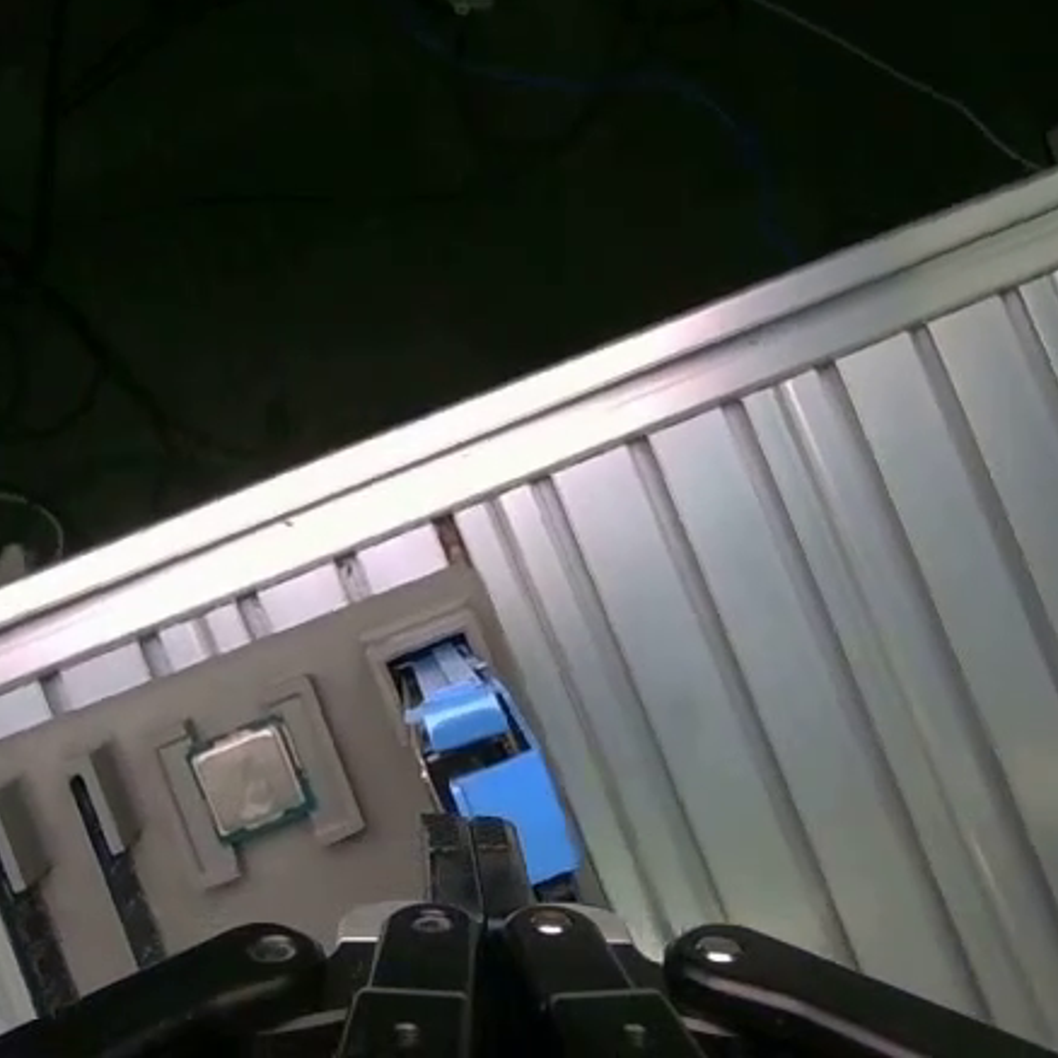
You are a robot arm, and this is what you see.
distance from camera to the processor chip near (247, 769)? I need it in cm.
33.6 cm.
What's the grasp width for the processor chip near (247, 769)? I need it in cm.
3.5 cm.
